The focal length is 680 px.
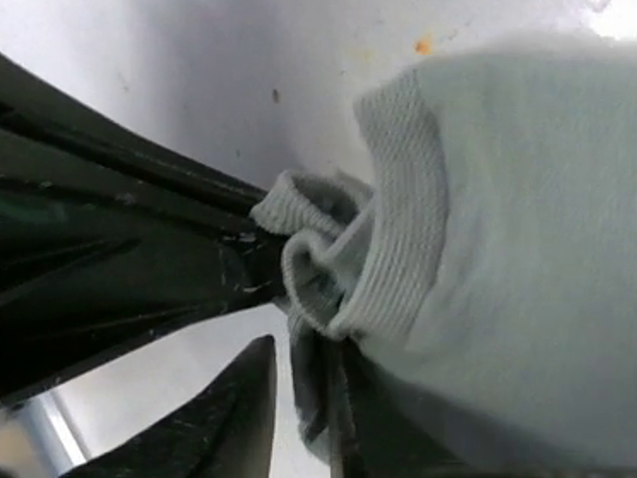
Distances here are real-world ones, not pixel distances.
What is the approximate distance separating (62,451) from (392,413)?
0.357 meters

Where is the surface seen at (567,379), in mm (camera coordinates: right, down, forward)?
(39, 22, 103)

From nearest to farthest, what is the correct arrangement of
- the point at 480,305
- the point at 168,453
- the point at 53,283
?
the point at 168,453, the point at 480,305, the point at 53,283

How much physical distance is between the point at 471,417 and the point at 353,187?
47mm

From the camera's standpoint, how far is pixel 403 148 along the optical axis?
0.103 meters

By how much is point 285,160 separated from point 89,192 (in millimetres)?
45

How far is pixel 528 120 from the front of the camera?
9.4 cm

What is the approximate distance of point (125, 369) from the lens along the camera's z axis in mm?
276

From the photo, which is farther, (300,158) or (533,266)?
(300,158)

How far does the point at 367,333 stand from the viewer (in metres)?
0.119

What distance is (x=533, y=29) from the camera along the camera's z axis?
0.310 feet

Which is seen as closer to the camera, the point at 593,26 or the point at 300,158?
the point at 593,26

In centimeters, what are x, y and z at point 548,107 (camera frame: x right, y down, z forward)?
(3.1, -1.8, 9.2)

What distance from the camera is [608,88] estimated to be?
0.088 meters

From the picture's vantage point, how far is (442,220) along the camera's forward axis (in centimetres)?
10.5

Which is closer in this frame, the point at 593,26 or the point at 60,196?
the point at 593,26

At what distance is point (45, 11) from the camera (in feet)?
0.777

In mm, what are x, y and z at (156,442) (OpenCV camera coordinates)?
(-21, 27, 87)

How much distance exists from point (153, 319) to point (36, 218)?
0.104 feet

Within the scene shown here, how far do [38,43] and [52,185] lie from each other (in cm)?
15.9

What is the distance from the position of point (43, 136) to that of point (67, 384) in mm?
269

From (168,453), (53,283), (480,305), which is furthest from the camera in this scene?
(53,283)

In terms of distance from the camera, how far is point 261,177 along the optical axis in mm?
158
